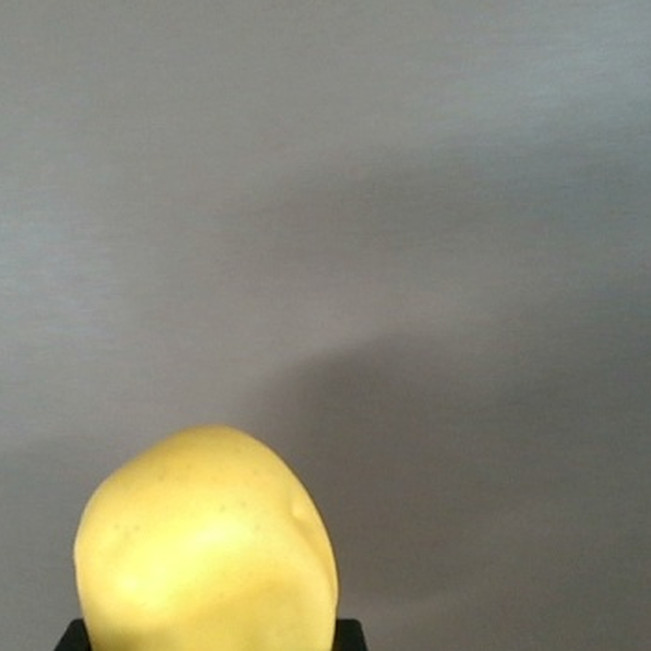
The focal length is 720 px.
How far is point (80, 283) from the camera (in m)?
0.227
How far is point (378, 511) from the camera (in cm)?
24.1
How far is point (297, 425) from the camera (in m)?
0.236
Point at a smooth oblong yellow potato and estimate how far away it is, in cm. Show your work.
Location: (203, 552)
Edges: (91, 639), (332, 639)
Size in pixels = 332 - 91 = 241 px
True size ≈ 4.7 cm
Distance from the camera = focal length · true size / size in pixels = 720 · 4.7 / 241 = 14.0 cm
